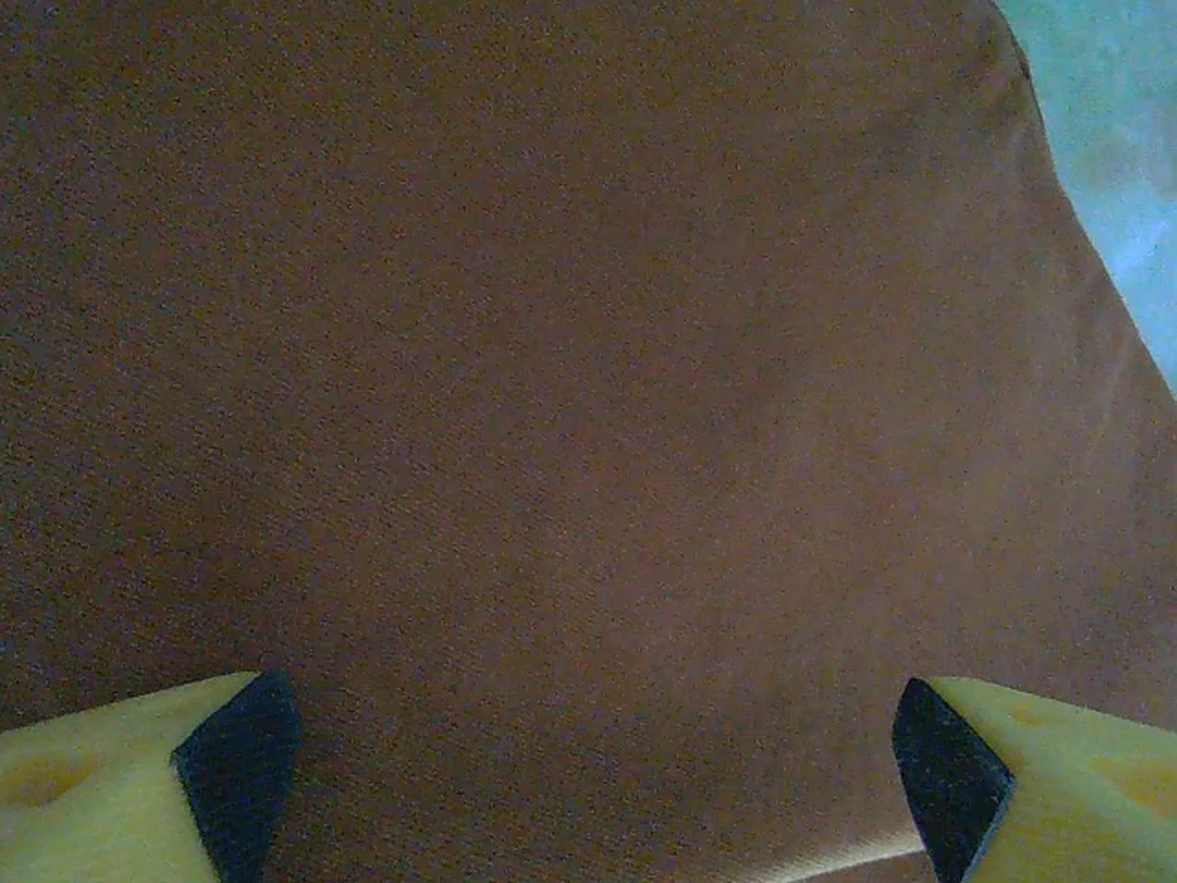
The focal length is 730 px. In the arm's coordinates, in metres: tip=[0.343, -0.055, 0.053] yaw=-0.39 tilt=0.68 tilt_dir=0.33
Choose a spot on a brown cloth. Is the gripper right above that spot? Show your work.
Brown cloth: pixel (602, 387)
Spot straight below the gripper: (505, 607)
Error right in the picture ≈ 0.018 m
Error up in the picture ≈ 0.037 m
Picture right, in the arm's axes = (cos(yaw), sin(yaw)) = (cos(-0.39), sin(-0.39)) = (0.925, -0.380)
Picture up, in the arm's axes = (-sin(yaw), cos(yaw)) = (0.380, 0.925)
Move = error right * picture right + error up * picture up = 0.018 * (0.925, -0.380) + 0.037 * (0.380, 0.925) = (0.031, 0.027) m
Target = tip + move = (0.343, -0.055) + (0.031, 0.027) = (0.374, -0.028) m
Length of the move = sqrt(0.031^2 + 0.027^2) = 0.041 m
Lined up (within 0.02 m)? 0.041 >= 0.02, so no
